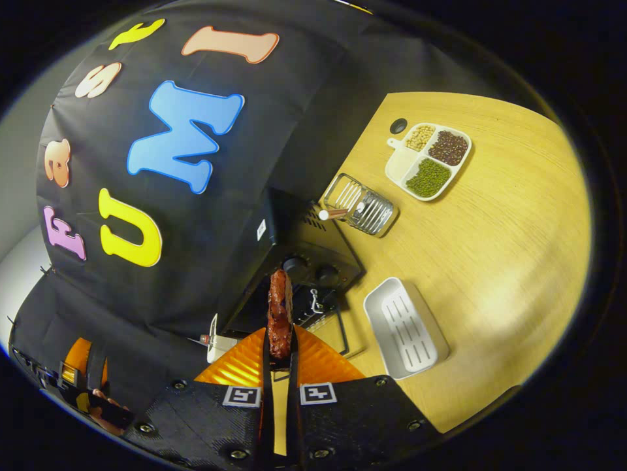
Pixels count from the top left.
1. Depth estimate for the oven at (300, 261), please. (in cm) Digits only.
31.0
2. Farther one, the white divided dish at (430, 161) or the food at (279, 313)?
white divided dish
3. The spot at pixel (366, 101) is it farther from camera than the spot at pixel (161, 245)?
No.
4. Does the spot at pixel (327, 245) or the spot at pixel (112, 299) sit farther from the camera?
spot at pixel (112, 299)
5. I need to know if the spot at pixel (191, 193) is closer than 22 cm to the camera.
No.
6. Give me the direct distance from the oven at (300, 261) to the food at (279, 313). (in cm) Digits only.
20.5
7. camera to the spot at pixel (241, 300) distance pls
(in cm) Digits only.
36.0
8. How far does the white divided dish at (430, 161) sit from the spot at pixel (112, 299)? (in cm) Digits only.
125.5
